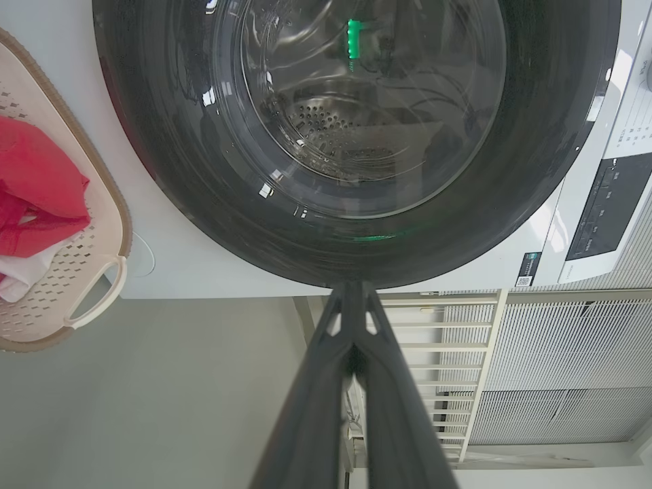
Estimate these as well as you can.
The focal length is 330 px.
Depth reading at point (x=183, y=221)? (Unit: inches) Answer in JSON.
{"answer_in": 18.7}

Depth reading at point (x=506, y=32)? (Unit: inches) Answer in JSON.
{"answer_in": 12.4}

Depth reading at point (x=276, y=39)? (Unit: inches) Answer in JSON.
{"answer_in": 14.6}

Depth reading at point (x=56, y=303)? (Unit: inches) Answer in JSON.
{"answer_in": 16.1}

